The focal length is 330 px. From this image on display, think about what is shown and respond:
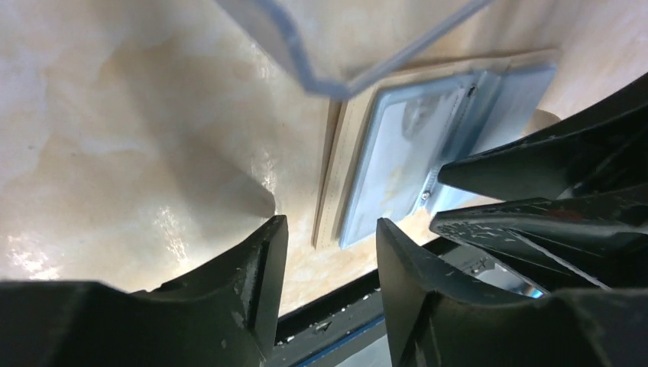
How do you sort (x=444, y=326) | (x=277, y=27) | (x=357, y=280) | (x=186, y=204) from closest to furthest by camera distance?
(x=444, y=326)
(x=277, y=27)
(x=186, y=204)
(x=357, y=280)

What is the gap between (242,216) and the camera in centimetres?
14.1

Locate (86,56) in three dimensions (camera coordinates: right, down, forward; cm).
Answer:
(-5.8, -3.0, 7.8)

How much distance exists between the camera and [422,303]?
69mm

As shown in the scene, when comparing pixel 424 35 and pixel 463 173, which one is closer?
pixel 424 35

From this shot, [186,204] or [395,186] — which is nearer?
[186,204]

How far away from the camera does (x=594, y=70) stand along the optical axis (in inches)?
9.54

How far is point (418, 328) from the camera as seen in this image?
72mm

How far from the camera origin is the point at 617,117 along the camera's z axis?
0.444 feet

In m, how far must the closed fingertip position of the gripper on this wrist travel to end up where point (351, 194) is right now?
0.026

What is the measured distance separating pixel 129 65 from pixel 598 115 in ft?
0.586

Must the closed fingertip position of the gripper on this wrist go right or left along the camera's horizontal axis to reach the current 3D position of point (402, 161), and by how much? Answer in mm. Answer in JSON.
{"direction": "right", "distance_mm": 37}

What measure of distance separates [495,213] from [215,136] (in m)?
0.121

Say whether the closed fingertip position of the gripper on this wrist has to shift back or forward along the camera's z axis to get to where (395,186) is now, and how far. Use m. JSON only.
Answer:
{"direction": "forward", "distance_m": 0.032}

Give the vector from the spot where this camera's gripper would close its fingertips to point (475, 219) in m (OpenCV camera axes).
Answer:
(0.067, -0.003, 0.002)

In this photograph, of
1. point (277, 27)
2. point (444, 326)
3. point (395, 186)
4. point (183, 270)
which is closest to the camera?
point (444, 326)

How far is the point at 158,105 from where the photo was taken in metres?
0.094

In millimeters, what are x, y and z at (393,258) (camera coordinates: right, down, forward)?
(19, 22, 98)

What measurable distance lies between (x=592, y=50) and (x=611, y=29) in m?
0.016

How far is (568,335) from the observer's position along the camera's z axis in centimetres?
3.2

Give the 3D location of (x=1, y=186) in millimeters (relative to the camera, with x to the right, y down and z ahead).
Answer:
(-86, 1, 86)

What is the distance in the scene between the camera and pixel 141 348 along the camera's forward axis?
0.136 ft

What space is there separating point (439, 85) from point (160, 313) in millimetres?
140

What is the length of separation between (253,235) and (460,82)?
0.388 feet

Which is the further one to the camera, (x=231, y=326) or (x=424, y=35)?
(x=424, y=35)

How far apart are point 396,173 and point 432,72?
0.053 m

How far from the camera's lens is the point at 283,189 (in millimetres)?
144
